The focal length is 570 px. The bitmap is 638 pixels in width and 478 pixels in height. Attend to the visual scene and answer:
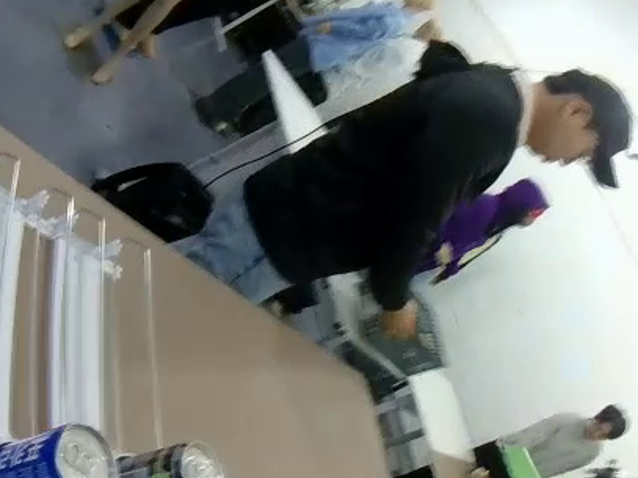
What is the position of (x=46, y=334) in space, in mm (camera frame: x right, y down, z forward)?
(-263, 88, 501)

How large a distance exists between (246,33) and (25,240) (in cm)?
425.3

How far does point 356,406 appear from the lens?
1248mm

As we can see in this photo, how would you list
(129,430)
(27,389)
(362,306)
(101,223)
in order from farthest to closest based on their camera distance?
1. (362,306)
2. (101,223)
3. (129,430)
4. (27,389)

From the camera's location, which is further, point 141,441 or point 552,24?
point 552,24

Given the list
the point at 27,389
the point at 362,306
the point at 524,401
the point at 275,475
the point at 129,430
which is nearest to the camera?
the point at 27,389

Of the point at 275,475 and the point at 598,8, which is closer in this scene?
the point at 275,475

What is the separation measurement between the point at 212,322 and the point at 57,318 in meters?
0.324

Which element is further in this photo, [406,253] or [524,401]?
[524,401]

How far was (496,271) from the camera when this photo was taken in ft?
16.178

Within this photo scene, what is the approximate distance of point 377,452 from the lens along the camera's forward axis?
124.6 centimetres

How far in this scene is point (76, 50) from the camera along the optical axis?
2445 millimetres

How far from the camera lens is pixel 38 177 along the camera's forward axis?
582 millimetres

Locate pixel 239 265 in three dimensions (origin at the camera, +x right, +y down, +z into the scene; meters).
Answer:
(-0.162, 0.053, 1.147)

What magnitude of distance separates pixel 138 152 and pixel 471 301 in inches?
131.53

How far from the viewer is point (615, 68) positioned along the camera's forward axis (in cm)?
452.3

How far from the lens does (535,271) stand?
4.752 metres

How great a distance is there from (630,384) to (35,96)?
4.476 metres

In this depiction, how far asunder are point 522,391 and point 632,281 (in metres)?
1.328

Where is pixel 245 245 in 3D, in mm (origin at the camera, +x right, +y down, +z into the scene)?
(-148, 12, 1141)

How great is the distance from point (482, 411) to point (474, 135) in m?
4.055

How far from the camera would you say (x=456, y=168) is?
0.986 meters

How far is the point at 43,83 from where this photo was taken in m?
2.115
